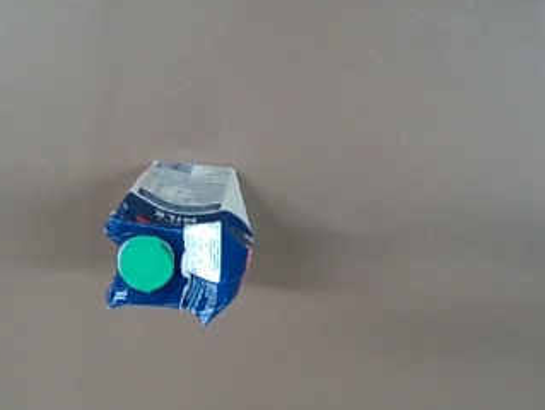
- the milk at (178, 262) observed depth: 15.4 in
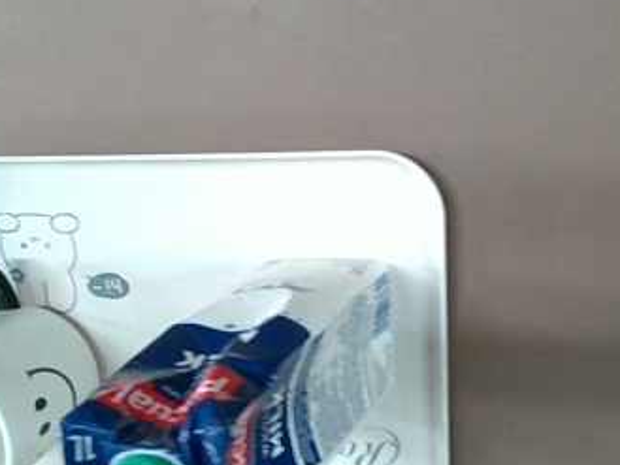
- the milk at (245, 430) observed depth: 9.2 in
